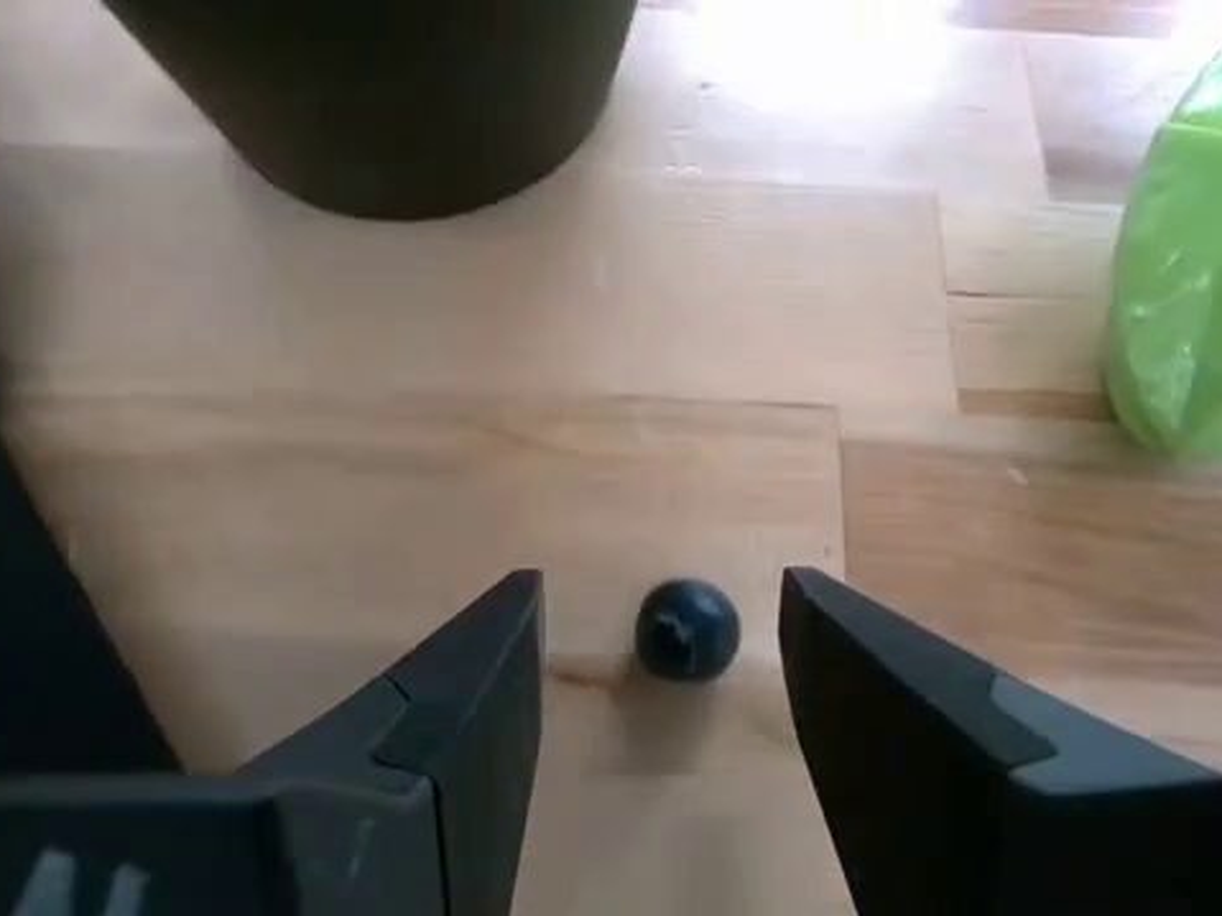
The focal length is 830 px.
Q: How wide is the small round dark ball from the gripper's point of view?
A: 1.5 cm
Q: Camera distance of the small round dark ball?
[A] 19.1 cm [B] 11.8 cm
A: B
